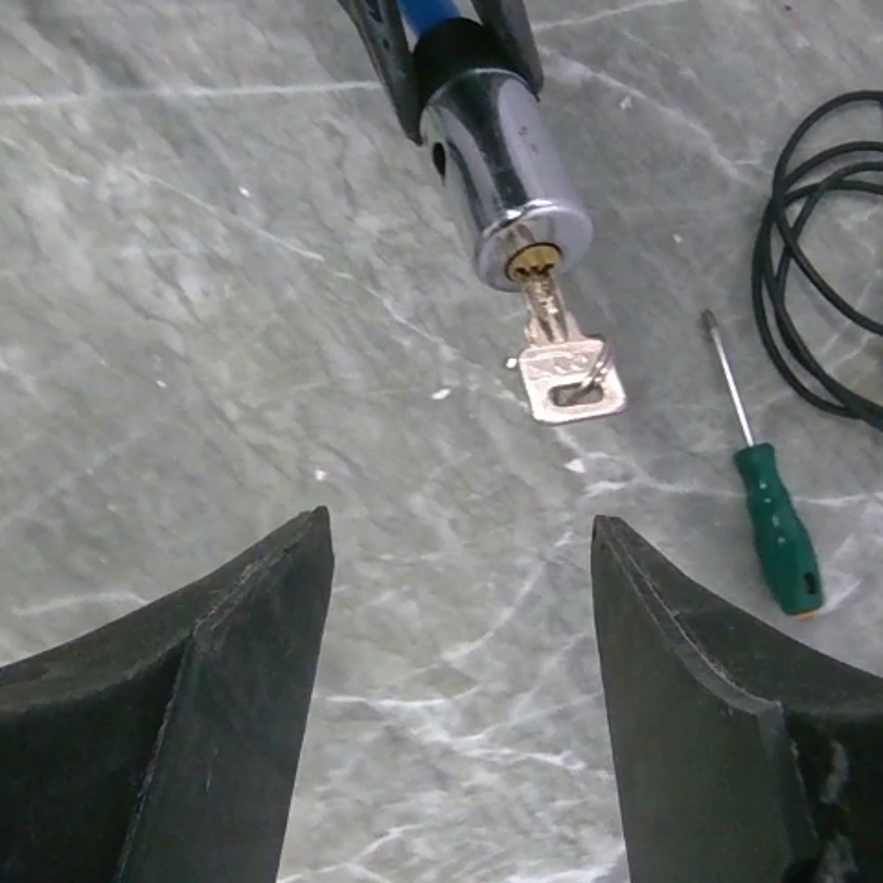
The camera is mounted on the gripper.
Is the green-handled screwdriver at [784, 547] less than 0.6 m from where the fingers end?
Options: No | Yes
Yes
